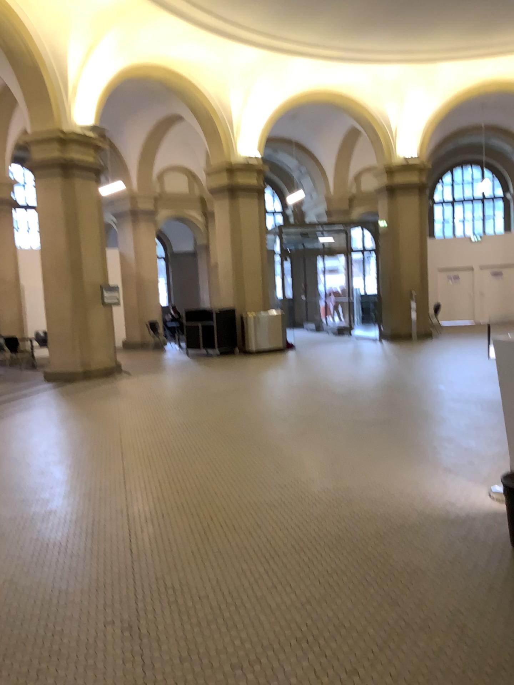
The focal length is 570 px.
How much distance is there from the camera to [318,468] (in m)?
4.79

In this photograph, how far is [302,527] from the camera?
3.68 m

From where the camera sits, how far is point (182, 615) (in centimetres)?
275

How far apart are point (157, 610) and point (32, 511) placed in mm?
1814

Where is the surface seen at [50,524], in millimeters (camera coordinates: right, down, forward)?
(-1430, 1270, 3951)

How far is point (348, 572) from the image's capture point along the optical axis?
3068 mm

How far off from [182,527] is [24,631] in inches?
49.4

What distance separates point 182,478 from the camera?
4711 millimetres

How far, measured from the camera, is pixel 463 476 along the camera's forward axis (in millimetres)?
4461

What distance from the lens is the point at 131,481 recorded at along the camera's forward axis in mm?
4703

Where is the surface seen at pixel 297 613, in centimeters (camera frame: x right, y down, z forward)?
(19, 130, 273)

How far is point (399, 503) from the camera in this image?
4004 millimetres

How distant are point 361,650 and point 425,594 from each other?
0.54 m

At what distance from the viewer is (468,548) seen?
328cm

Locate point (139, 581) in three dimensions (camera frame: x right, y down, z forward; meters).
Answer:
(-0.65, 1.31, 3.12)
